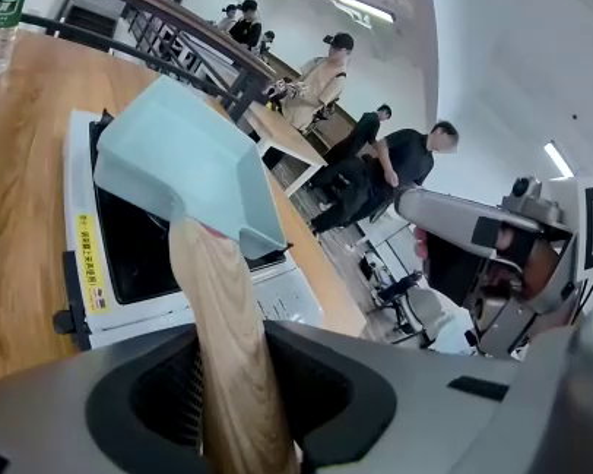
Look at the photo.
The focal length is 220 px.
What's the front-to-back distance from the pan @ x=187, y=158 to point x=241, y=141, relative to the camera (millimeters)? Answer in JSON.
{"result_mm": 75}
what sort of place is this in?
an indoor room with tables and people
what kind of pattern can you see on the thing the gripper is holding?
wavy wood grain
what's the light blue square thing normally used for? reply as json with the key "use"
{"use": "cooking or frying food"}
